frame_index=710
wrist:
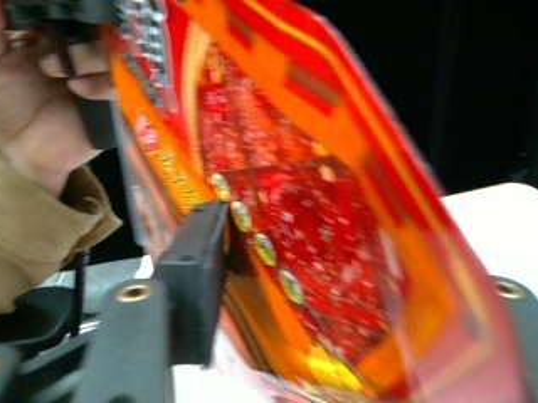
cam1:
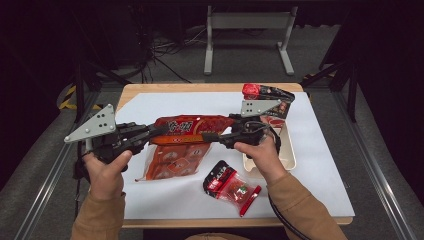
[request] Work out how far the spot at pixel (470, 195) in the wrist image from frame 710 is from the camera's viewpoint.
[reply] Approx. 522 mm
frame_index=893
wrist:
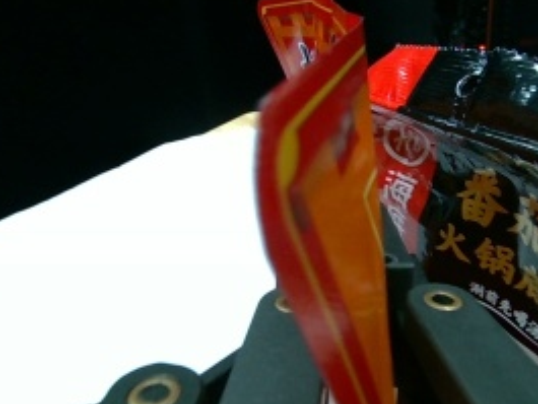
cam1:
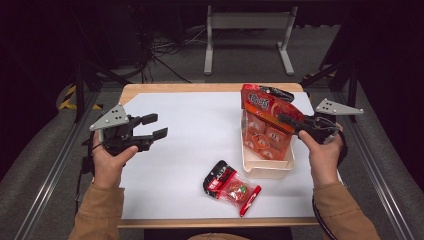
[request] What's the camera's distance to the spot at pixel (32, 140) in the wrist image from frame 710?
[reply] Approx. 249 mm
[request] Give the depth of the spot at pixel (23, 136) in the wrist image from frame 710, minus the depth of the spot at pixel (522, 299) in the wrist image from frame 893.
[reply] 77 mm
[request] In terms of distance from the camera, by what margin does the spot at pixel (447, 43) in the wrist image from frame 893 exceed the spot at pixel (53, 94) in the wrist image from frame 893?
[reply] Approx. 554 mm
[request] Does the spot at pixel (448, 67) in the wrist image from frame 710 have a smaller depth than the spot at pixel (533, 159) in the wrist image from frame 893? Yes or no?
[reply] No
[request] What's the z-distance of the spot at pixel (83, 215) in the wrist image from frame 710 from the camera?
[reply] Approx. 303 mm
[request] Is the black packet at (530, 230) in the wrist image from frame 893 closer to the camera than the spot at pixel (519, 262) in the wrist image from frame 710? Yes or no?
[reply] Yes
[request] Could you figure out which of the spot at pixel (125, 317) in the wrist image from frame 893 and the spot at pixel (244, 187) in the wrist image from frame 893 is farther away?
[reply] The spot at pixel (244, 187) in the wrist image from frame 893
